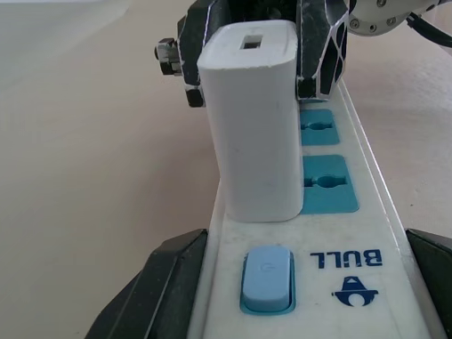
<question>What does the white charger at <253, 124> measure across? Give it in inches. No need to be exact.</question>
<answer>around 1 inch</answer>
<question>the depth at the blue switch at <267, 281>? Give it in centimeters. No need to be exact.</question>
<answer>around 8 centimeters</answer>
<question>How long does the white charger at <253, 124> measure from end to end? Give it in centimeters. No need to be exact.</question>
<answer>around 6 centimeters</answer>
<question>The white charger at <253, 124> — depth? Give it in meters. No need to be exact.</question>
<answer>around 0.08 meters</answer>
